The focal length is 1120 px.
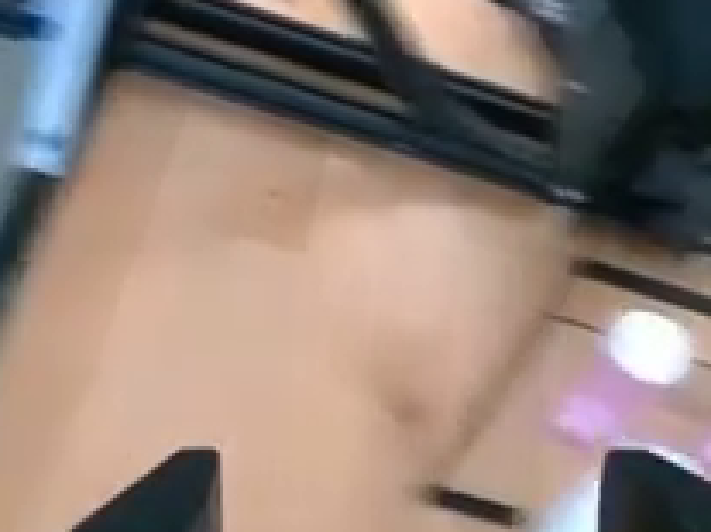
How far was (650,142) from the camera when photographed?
0.722 metres

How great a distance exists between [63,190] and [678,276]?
0.397 metres

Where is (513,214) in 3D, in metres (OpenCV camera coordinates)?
(0.100, -0.032, 0.733)

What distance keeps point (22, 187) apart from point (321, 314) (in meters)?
0.186

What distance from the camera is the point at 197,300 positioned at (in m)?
0.620

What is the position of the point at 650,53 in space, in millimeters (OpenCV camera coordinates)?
(80, -58, 315)

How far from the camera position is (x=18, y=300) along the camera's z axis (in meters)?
0.588

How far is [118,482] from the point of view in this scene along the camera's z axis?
53.8cm

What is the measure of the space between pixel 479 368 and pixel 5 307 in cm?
26.7

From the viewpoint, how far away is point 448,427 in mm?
615

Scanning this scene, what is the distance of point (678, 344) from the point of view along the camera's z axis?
410mm

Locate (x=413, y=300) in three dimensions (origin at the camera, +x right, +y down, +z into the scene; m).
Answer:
(0.033, 0.021, 0.665)

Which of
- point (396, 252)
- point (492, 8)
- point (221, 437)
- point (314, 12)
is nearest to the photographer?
point (221, 437)

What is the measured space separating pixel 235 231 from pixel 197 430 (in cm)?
13.9

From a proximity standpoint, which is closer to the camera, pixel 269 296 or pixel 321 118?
pixel 269 296

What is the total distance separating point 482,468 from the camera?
1.976ft

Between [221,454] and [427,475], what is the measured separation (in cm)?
11.1

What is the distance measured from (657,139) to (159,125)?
1.026 ft

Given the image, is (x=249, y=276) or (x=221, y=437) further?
(x=249, y=276)

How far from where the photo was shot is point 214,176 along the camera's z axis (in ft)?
2.237

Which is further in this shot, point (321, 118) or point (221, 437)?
point (321, 118)

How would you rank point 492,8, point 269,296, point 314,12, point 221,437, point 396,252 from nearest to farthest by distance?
point 221,437 < point 269,296 < point 396,252 < point 314,12 < point 492,8

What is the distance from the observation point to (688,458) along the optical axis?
45.8cm
